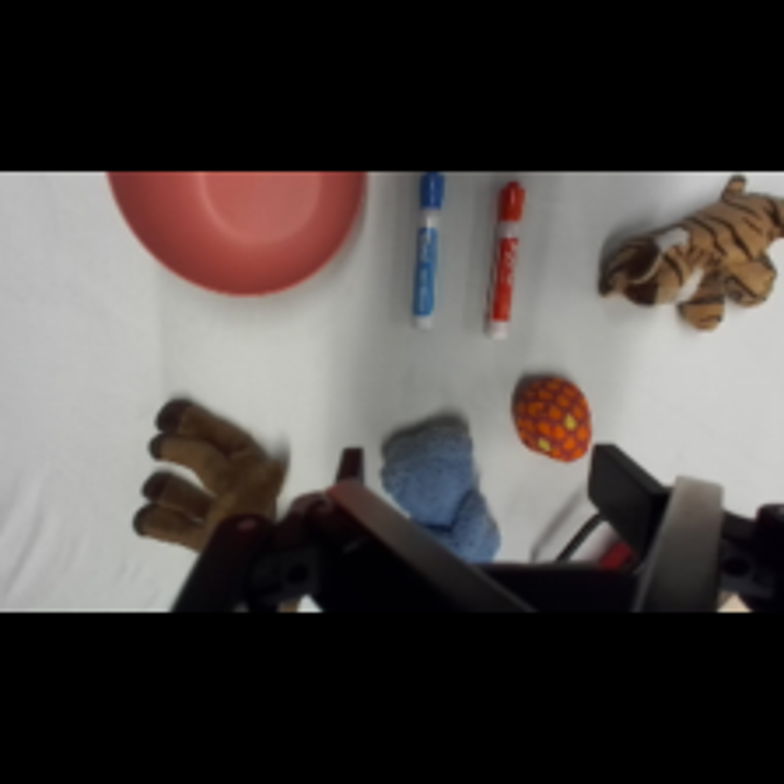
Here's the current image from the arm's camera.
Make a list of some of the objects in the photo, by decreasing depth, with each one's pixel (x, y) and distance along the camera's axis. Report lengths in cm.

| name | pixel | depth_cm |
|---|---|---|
| brown plush toy | [239, 477] | 35.4 |
| blue plush toy | [428, 474] | 34.8 |
| red bowl | [229, 232] | 34.3 |
| orange spotted ball | [554, 418] | 33.7 |
| red marker | [512, 201] | 32.8 |
| blue marker | [432, 190] | 32.5 |
| brown plush toy | [715, 257] | 29.9 |

